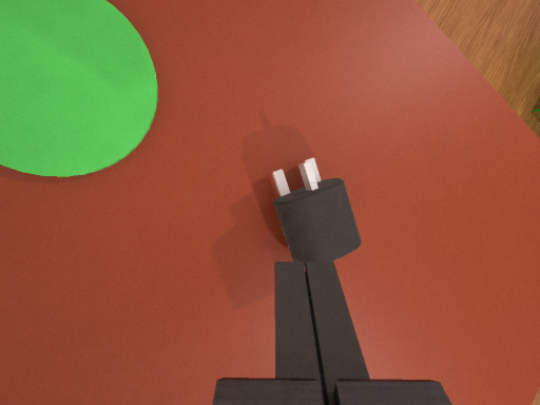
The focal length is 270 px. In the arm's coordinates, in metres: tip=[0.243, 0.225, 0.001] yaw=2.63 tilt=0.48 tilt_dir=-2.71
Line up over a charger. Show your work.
Charger: pixel (315, 216)
Going straight down, the gripper lands at: (252, 234)
Error right in the picture ~ 0.028 m
Error up in the picture ~ 0.014 m
Picture right, in the arm's axes = (cos(yaw), sin(yaw)) = (cos(2.63), sin(2.63)) = (-0.872, 0.490)
Picture up, in the arm's axes = (-sin(yaw), cos(yaw)) = (-0.490, -0.872)
Move = error right * picture right + error up * picture up = 0.028 * (-0.872, 0.490) + 0.014 * (-0.490, -0.872) = (-0.031, 0.002) m
Goal = tip + move = (0.243, 0.225) + (-0.031, 0.002) = (0.212, 0.227) m
Length of the move = sqrt((-0.031)**2 + 0.002**2) = 0.031 m
Lined up before the move (within 0.02 m)? 0.031 >= 0.02, so no
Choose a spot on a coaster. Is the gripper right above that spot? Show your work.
Coaster: pixel (71, 87)
Going straight down, the gripper lands at: (252, 234)
Error right in the picture ~ -0.092 m
Error up in the picture ~ 0.079 m
Picture right, in the arm's axes = (cos(yaw), sin(yaw)) = (cos(2.63), sin(2.63)) = (-0.872, 0.490)
Picture up, in the arm's axes = (-sin(yaw), cos(yaw)) = (-0.490, -0.872)
Move = error right * picture right + error up * picture up = -0.092 * (-0.872, 0.490) + 0.079 * (-0.490, -0.872) = (0.042, -0.114) m
Goal = tip + move = (0.243, 0.225) + (0.042, -0.114) = (0.285, 0.111) m
Length of the move = sqrt(0.042**2 + (-0.114)**2) = 0.121 m
Lined up (within 0.02 m)? 0.121 >= 0.02, so no
